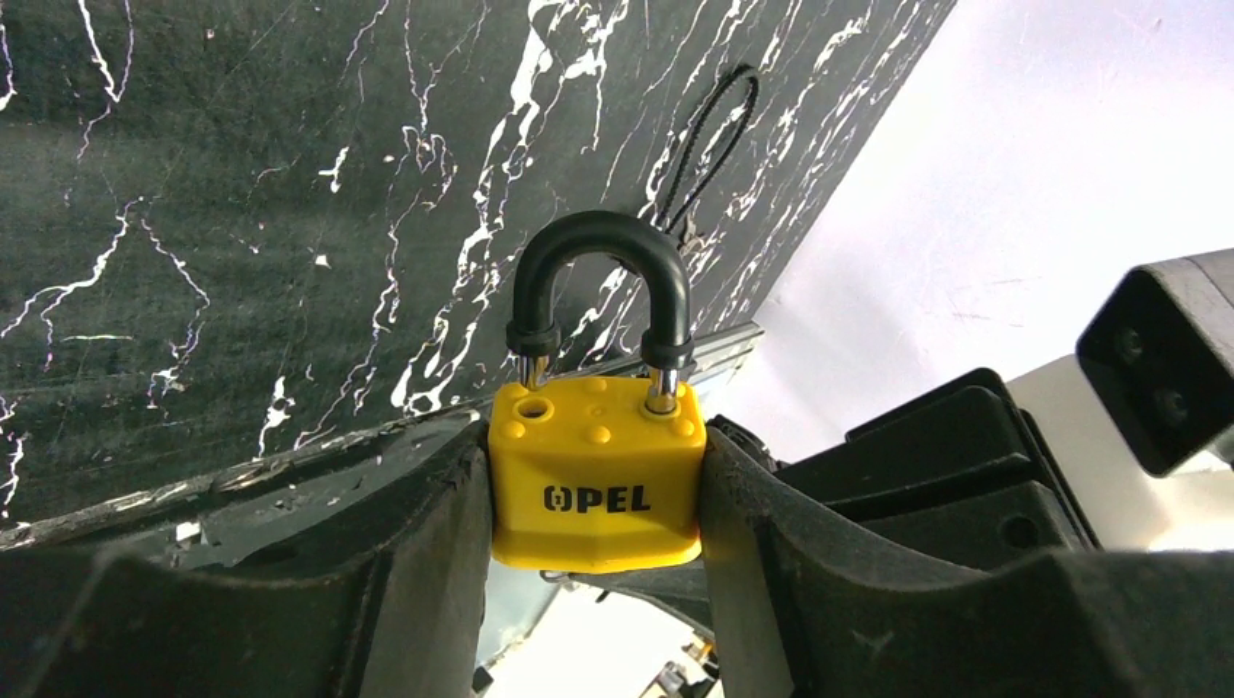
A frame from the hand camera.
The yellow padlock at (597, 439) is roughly 1.6in across.
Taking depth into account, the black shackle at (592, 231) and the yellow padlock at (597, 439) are 1.6in apart.
